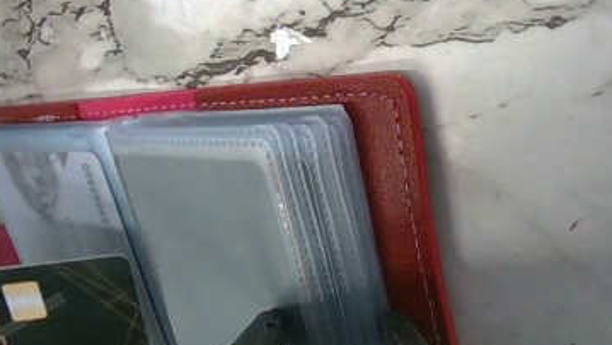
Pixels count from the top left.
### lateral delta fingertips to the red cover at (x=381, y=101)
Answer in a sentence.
For the fingers to line up with the red cover at (x=381, y=101), the hand should shift 9 millimetres right.

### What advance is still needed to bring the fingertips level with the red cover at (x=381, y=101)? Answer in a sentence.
In the gripper's forward direction, the gap from the tips to the red cover at (x=381, y=101) measures 21 millimetres.

